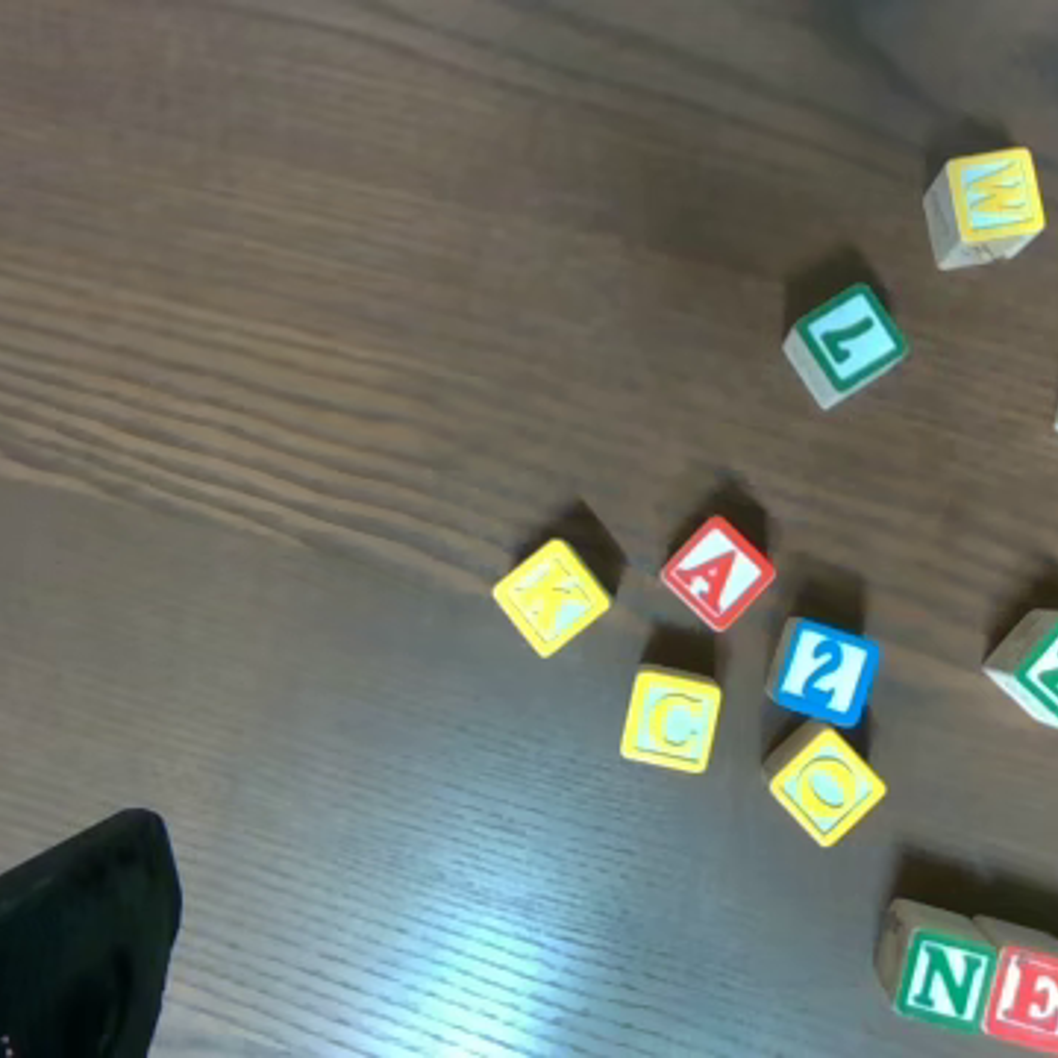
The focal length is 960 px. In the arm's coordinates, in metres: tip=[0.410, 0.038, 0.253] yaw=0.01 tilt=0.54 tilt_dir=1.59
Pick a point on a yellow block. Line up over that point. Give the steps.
Yellow block: at (674, 706)
Where the gripper would land: (626, 681)
Offset right in the picture ≈ 0.016 m
Offset up in the picture ≈ -0.006 m
Picture right, in the arm's axes = (cos(yaw), sin(yaw)) = (cos(0.01), sin(0.01)) = (1.000, 0.010)
Picture up, in the arm's axes = (-sin(yaw), cos(yaw)) = (-0.010, 1.000)
Move = offset right · picture right + offset up · picture up = 0.016 · (1.000, 0.010) + (-0.006) · (-0.010, 1.000) = (0.016, -0.006) m
Target = tip + move = (0.410, 0.038) + (0.016, -0.006) = (0.426, 0.032) m
Length of the move = √(0.016² + (-0.006)²) = 0.017 m
Lined up to begin with (within 0.02 m)? 0.017 < 0.02, so yes
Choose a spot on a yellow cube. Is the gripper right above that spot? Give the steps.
Yellow cube: at (551, 598)
Where the gripper would land: (626, 681)
Offset right in the picture ≈ -0.026 m
Offset up in the picture ≈ 0.030 m
Picture right, in the arm's axes = (cos(yaw), sin(yaw)) = (cos(0.01), sin(0.01)) = (1.000, 0.010)
Picture up, in the arm's axes = (-sin(yaw), cos(yaw)) = (-0.010, 1.000)
Move = offset right · picture right + offset up · picture up = -0.026 · (1.000, 0.010) + 0.030 · (-0.010, 1.000) = (-0.026, 0.030) m
Target = tip + move = (0.410, 0.038) + (-0.026, 0.030) = (0.384, 0.068) m
Length of the move = √((-0.026)² + 0.030²) = 0.040 m
Lined up (within 0.02 m)? 0.040 ≥ 0.02, so no
